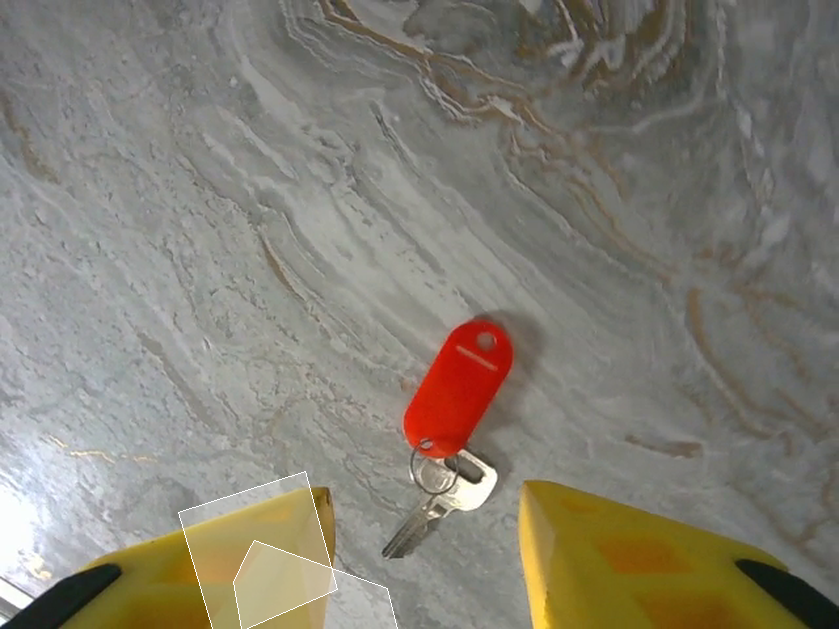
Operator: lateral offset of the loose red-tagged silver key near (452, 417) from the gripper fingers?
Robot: 0.9 cm to the right
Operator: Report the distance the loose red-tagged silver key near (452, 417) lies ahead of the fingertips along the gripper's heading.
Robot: ~6.5 cm
